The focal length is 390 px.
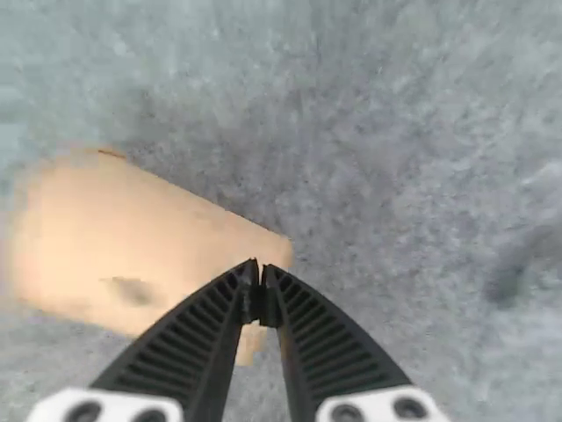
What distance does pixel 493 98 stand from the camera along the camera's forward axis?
0.673 ft

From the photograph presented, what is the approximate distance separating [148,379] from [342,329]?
0.152 feet

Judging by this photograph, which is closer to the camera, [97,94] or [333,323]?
[333,323]

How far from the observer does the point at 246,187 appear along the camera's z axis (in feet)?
0.679

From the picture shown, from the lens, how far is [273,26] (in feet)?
0.680

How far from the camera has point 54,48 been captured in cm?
21.0

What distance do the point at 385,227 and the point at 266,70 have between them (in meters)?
0.102

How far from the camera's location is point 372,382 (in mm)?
83

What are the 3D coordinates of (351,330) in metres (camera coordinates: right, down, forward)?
(0.015, 0.030, 0.099)

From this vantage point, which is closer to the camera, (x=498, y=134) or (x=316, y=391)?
(x=316, y=391)

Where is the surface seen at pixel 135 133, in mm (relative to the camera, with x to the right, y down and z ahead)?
(-81, -41, 208)

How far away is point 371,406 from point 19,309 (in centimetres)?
20.7

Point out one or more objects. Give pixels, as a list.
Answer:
- blurred cup (133, 237)

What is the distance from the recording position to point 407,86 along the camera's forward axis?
0.206 m

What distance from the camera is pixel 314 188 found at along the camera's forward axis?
206 millimetres

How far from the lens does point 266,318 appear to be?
0.409ft

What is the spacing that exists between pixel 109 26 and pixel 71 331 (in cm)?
16.1
